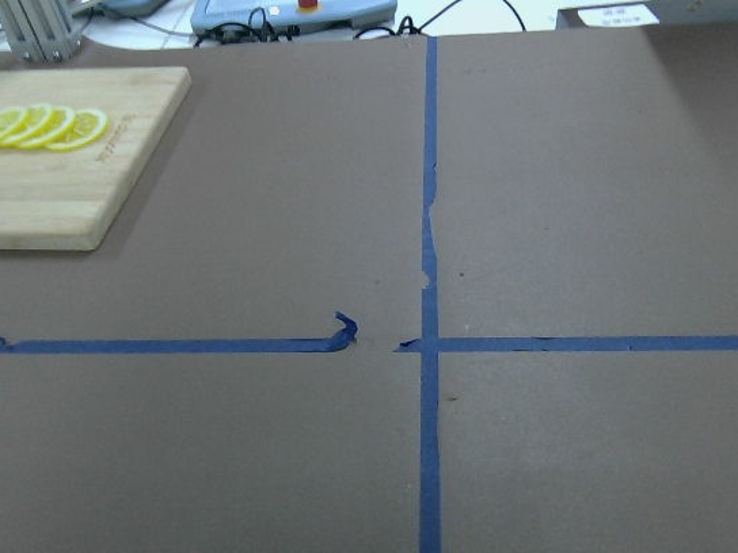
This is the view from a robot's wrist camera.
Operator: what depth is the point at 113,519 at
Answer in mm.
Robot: 310 mm, roughly.
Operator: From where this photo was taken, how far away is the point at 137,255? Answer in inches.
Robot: It's about 17.6 in away.
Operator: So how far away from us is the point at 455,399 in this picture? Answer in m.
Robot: Roughly 0.342 m.
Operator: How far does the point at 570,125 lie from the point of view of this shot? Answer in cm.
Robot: Around 51.6 cm.
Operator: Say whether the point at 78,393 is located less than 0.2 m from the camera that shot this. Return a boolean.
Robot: false
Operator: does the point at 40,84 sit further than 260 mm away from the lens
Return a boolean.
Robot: true
